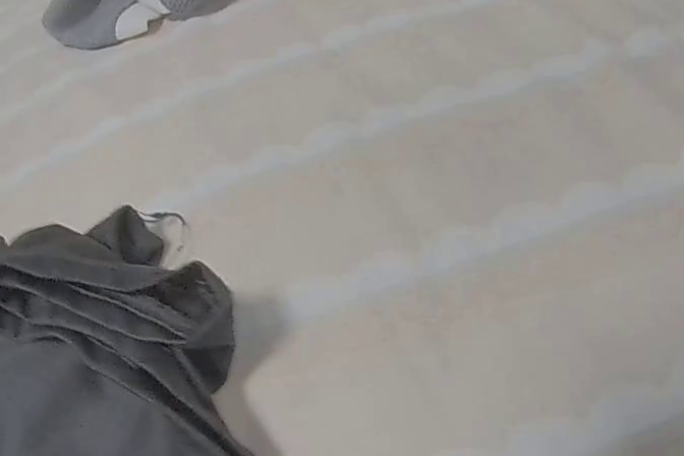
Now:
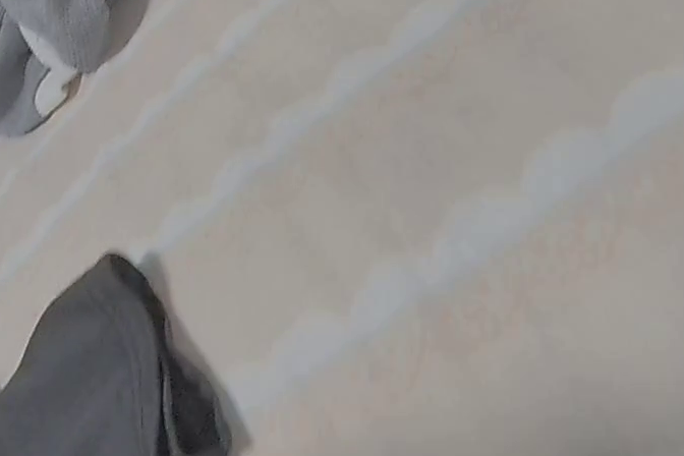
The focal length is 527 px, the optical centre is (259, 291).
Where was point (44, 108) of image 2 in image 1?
[121, 32]
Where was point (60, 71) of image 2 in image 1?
[151, 7]
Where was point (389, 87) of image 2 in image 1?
[471, 117]
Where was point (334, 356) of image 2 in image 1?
[404, 282]
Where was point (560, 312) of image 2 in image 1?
[574, 286]
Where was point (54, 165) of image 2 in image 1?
[125, 82]
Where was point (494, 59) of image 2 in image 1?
[551, 124]
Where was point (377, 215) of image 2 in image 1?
[451, 197]
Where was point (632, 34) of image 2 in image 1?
[645, 139]
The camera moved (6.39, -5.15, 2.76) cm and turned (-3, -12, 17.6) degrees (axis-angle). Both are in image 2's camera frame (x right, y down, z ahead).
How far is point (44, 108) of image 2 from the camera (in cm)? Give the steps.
Match in image 1: (121, 32)
Lens distortion: too large to triangulate
Depth by eye ~ 31.9 cm
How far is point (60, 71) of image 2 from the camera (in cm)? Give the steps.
Match in image 1: (151, 7)
Lens distortion: too large to triangulate
Depth by eye ~ 31.4 cm
